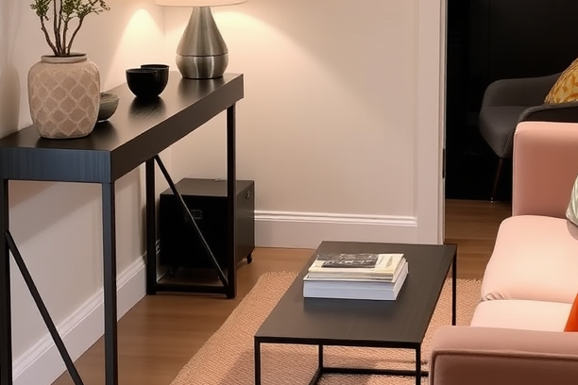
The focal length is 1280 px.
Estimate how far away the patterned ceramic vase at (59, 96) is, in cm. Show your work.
Endpoints: (63, 55), (63, 139)
Physical size ≈ 21.0 cm
Size in the image = 139 - 55 = 84 px
Depth = focal length * physical size / size in the image = 1280 * 21.0 / 84 = 320.0 cm
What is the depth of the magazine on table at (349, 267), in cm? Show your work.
Endpoints: (311, 264), (402, 267)
Physical size ≈ 22.0 cm
Size in the image = sqrt((402 - 311)^2 + (267 - 264)^2) = 91 px
Depth = focal length * physical size / size in the image = 1280 * 22.0 / 91 = 309.5 cm
